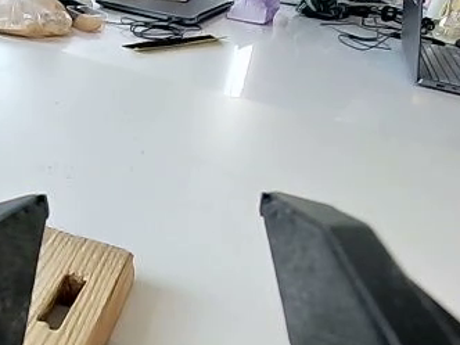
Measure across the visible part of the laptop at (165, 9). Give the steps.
Real size ~ 25.4 cm
Edges: (105, 9), (227, 9)
Size in the image = 227 - 105 = 122 px
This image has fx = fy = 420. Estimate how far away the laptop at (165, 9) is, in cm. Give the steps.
Depth = focal length * real size / size in the image = 420 * 25.4 / 122 = 87.4 cm
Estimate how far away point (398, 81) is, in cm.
63.0
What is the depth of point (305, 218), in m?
0.079
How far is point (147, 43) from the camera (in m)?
0.651
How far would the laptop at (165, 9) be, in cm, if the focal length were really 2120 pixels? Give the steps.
Depth = focal length * real size / size in the image = 2120 * 25.4 / 122 = 441.4 cm
